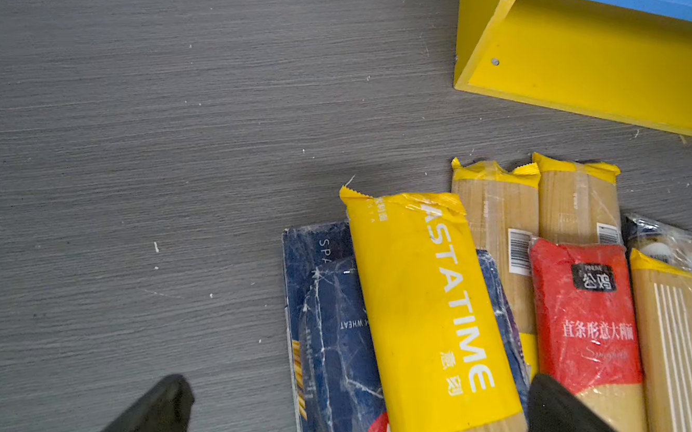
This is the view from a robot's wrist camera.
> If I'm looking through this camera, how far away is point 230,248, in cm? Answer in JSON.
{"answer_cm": 33.2}
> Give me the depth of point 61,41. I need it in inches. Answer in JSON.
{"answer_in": 15.1}
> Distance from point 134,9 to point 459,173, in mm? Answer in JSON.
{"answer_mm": 409}
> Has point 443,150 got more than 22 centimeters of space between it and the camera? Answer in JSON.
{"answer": true}
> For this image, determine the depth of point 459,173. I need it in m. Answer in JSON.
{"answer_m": 0.352}
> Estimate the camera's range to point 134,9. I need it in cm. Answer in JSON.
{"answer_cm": 40.0}
